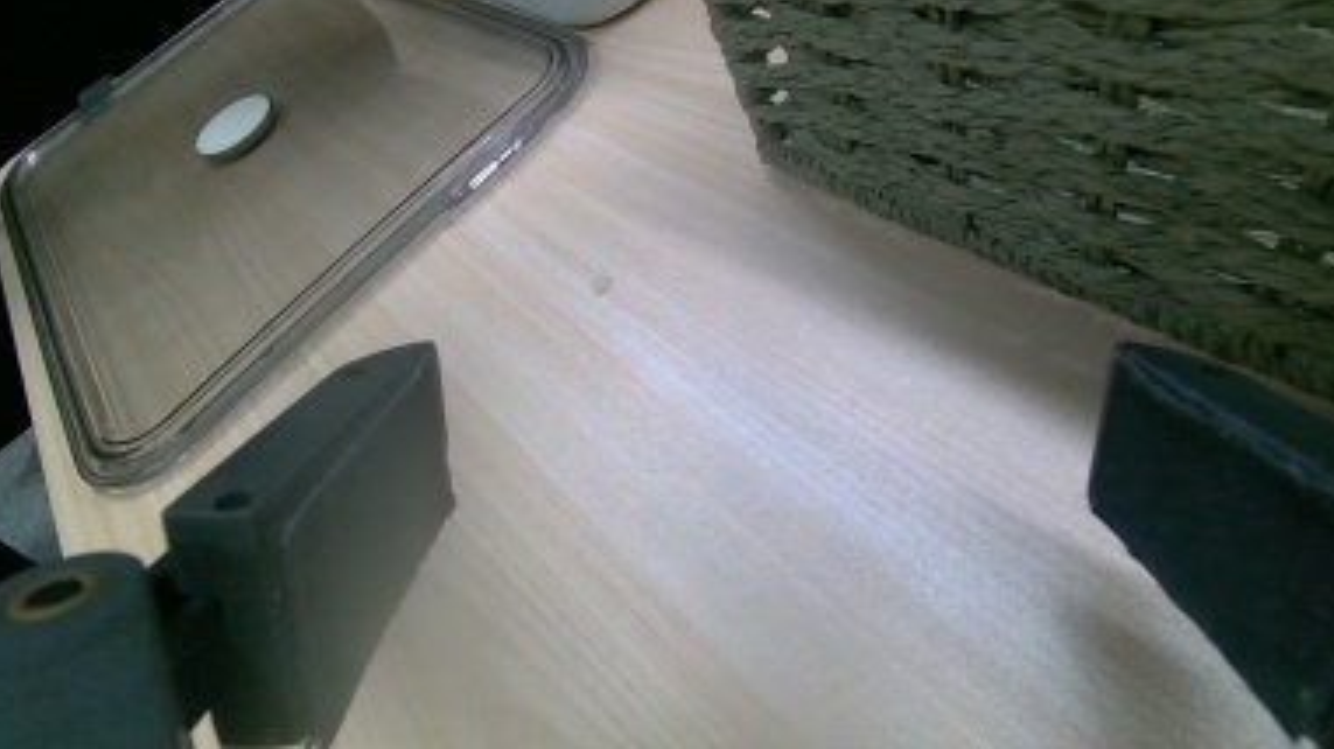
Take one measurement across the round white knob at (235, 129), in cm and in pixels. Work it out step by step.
Real span ~ 3.6 cm
Edges: (202, 152), (274, 103)
Apparent span = sqrt((274 - 202)**2 + (152 - 103)**2) = 87 px
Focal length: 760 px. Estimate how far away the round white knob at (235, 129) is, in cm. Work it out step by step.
Depth = focal length * real span / apparent span = 760 * 3.6 / 87 = 31.4 cm
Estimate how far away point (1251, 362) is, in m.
0.124
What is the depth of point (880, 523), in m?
0.134
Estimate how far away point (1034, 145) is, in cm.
12.5
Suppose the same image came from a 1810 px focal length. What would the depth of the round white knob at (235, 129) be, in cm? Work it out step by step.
Depth = focal length * real span / apparent span = 1810 * 3.6 / 87 = 74.9 cm
